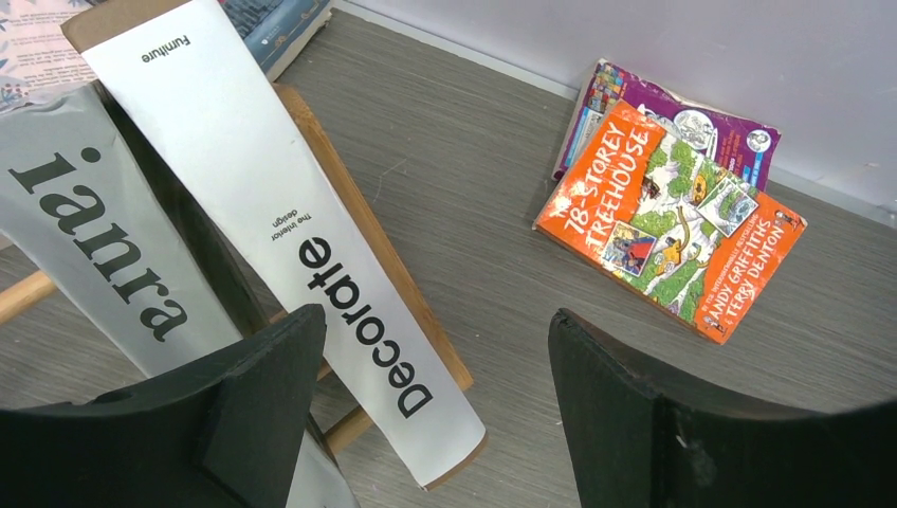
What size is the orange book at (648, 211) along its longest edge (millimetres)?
Around 197 mm
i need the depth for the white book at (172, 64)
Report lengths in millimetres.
Around 140 mm
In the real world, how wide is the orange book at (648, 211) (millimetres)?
Around 131 mm
